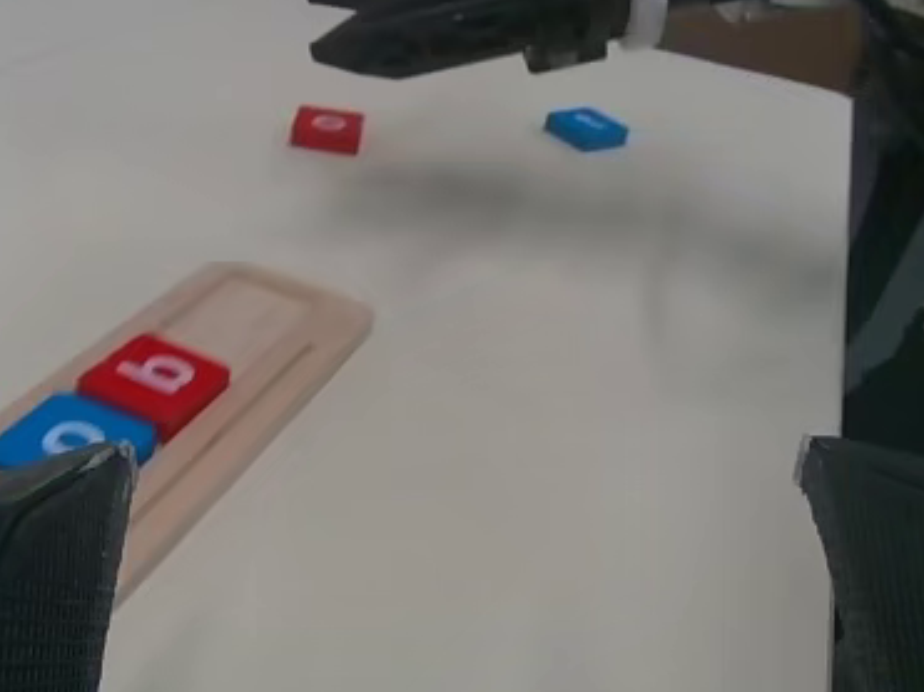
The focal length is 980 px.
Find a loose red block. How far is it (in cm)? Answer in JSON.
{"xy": [327, 133], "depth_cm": 39.4}
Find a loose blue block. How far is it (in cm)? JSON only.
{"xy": [586, 133], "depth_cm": 43.8}
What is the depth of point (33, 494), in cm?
8.1
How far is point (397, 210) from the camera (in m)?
0.361
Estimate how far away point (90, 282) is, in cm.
29.6
